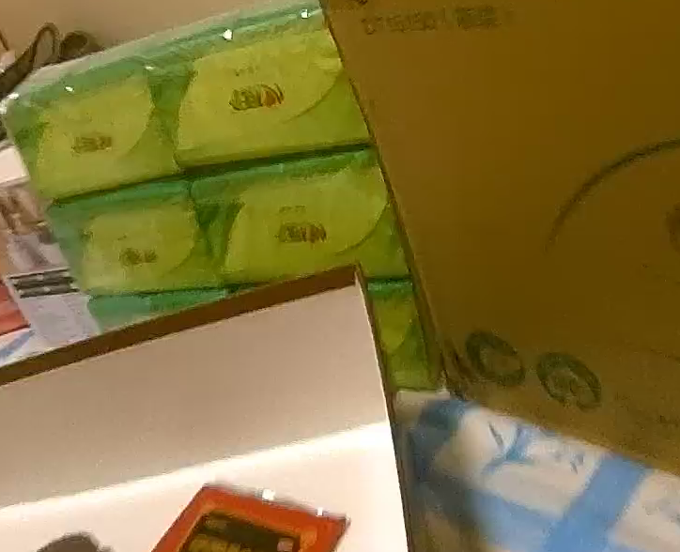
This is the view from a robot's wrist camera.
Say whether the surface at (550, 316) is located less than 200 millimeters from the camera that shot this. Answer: nope
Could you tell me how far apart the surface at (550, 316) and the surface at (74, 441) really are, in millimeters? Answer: around 303 millimeters
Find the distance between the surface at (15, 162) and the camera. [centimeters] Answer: around 55.9 centimeters
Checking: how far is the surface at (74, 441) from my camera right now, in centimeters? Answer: around 42.5 centimeters
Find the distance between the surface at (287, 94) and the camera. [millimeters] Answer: around 384 millimeters
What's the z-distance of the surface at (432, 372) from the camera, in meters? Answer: around 0.443 meters
